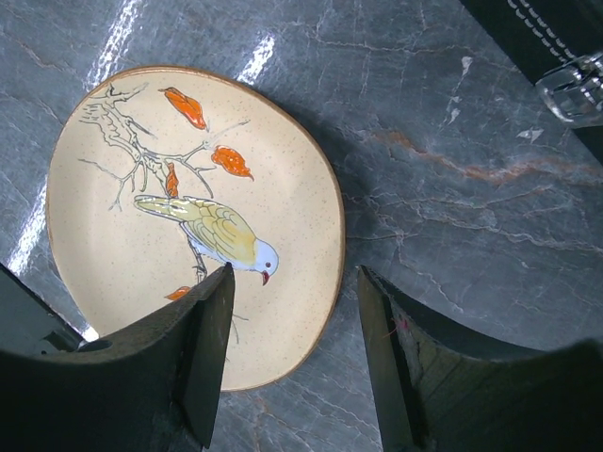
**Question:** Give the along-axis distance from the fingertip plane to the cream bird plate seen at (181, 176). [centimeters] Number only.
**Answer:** 9.1

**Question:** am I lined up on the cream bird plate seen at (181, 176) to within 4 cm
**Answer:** no

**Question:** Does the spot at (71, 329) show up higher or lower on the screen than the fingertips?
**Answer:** lower

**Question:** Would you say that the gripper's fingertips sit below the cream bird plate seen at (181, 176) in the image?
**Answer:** yes

